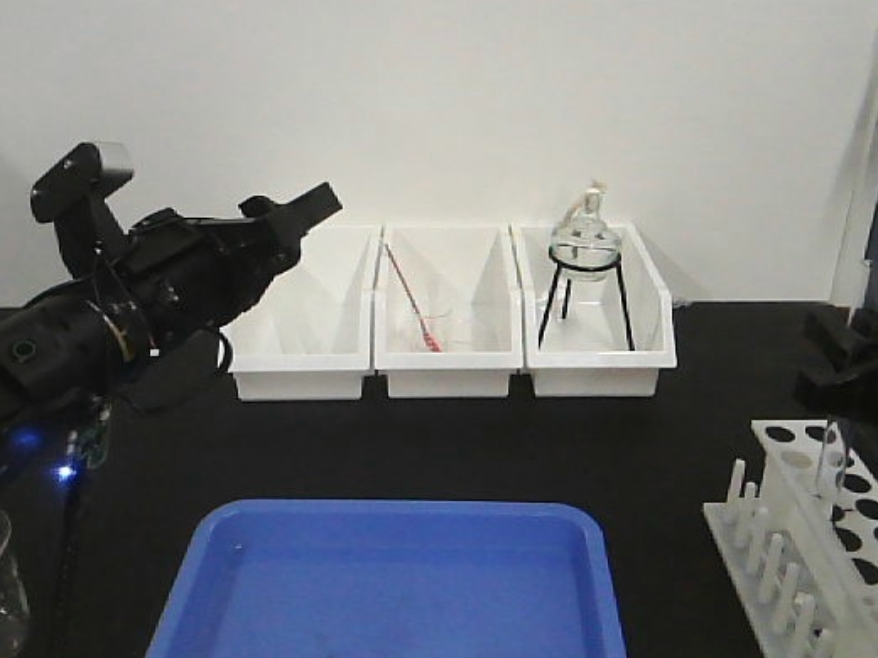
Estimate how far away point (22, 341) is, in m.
0.38
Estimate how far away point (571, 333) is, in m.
1.01
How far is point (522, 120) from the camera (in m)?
0.98
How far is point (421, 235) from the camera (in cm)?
103.4
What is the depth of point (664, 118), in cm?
98.2
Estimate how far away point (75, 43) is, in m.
0.94
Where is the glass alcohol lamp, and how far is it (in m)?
(586, 248), 0.936 m
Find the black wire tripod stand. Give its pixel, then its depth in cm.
(615, 267), 99.7 cm
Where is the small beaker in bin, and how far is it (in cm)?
(439, 319), 102.0 cm
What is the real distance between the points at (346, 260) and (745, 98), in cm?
52.0
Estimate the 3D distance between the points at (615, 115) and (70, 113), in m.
0.64
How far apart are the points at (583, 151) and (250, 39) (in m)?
0.41
